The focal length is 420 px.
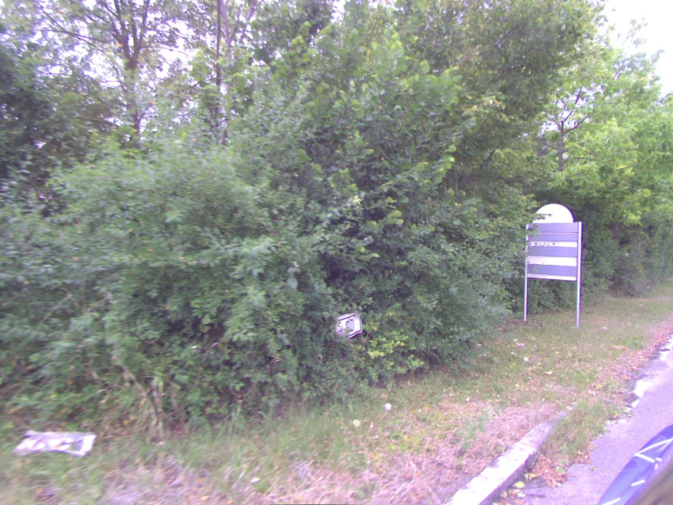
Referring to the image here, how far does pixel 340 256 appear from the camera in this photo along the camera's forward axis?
4.01 metres

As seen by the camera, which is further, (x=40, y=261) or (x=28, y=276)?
(x=28, y=276)

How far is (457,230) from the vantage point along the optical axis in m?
5.62

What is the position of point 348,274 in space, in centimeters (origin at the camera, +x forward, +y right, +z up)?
(432, 12, -22)

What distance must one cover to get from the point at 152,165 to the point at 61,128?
3419mm

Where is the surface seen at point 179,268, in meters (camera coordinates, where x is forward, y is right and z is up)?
(2.69, -1.03, -0.10)

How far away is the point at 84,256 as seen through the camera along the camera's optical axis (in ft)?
10.4

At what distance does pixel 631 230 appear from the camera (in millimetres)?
18392

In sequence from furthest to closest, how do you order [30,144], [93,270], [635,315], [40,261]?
[635,315] → [30,144] → [40,261] → [93,270]

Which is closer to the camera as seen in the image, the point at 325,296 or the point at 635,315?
the point at 325,296

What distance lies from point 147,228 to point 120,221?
0.38 meters

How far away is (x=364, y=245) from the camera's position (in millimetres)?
4160

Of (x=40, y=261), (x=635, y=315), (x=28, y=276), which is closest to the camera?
(x=40, y=261)

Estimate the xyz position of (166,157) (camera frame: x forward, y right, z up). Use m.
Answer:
(2.55, -1.06, 0.57)

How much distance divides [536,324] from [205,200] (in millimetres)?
8161

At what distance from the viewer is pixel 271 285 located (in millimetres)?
3053

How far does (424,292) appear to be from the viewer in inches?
186

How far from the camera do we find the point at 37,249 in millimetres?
3226

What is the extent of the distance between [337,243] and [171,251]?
1724 millimetres

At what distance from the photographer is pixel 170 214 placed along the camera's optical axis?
106 inches

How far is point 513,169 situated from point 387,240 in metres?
3.54

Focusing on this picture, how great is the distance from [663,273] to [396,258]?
25.1 metres

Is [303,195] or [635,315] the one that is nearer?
[303,195]
